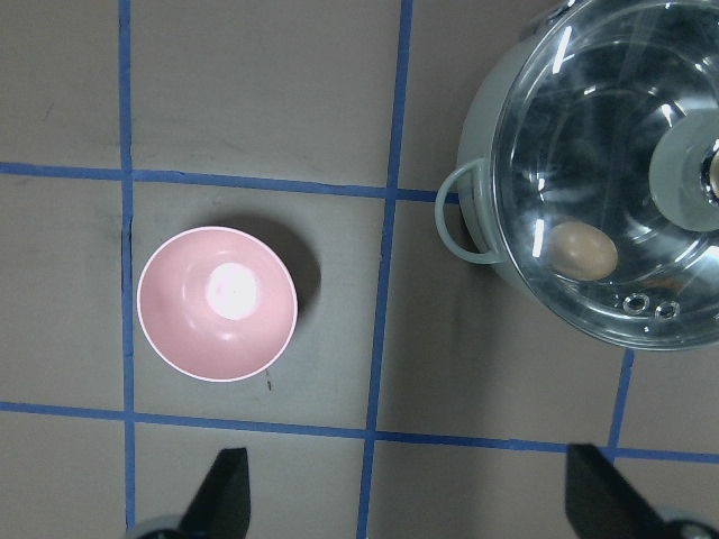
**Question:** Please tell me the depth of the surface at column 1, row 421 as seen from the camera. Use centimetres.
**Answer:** 51.6 centimetres.

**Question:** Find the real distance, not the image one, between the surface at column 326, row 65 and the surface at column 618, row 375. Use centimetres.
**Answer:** 39.5 centimetres.

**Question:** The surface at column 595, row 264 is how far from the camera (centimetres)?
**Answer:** 40.3 centimetres.

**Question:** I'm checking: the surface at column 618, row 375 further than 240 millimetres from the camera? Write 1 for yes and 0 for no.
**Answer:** 1

